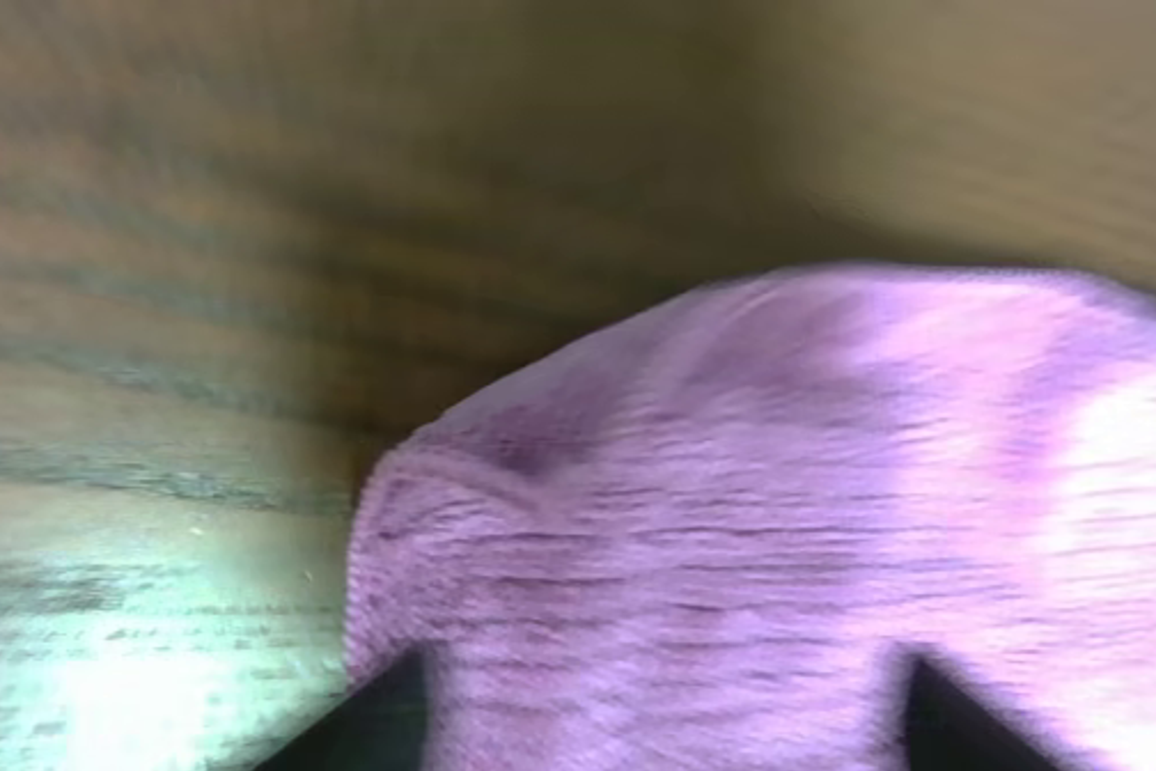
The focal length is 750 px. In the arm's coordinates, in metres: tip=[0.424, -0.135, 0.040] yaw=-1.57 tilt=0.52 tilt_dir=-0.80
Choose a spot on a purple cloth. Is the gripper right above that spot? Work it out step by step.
Purple cloth: pixel (1028, 473)
Where the gripper would land: (559, 572)
Gap right in the image ~ 0.119 m
Gap up in the image ~ 0.011 m
Image right, in the arm's axes = (cos(yaw), sin(yaw)) = (cos(-1.57), sin(-1.57)) = (0.001, -1.000)
Image up, in the arm's axes = (-sin(yaw), cos(yaw)) = (1.000, 0.001)
Move = gap right * image right + gap up * image up = 0.119 * (0.001, -1.000) + 0.011 * (1.000, 0.001) = (0.011, -0.119) m
New position = tip + move = (0.424, -0.135) + (0.011, -0.119) = (0.435, -0.254) m
Distance to move = sqrt(0.011**2 + (-0.119)**2) = 0.120 m
Lined up (within 0.02 m)? 0.120 >= 0.02, so no
